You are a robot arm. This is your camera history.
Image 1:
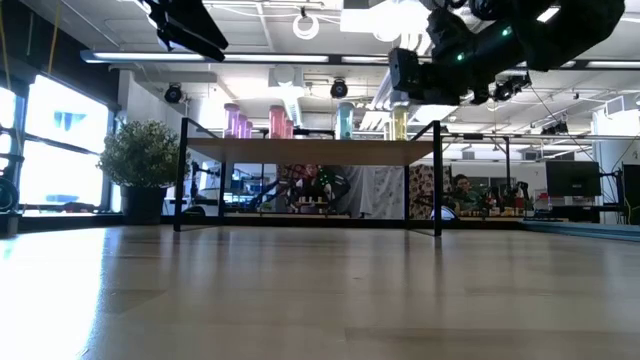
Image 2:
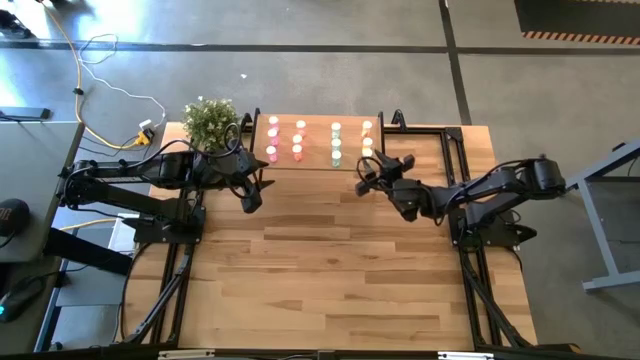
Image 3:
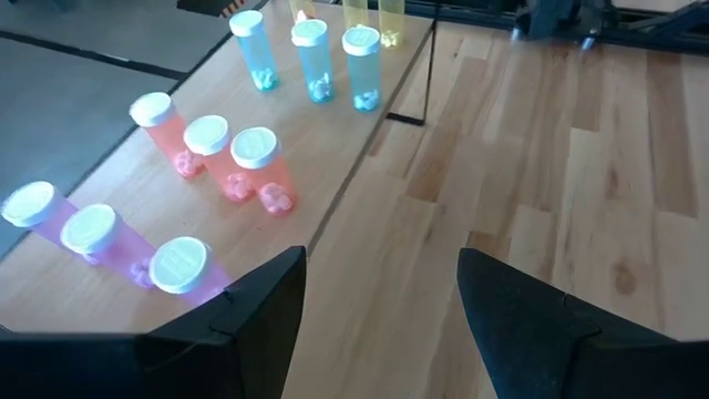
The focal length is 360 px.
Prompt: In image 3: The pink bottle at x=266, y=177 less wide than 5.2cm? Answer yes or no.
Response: Yes.

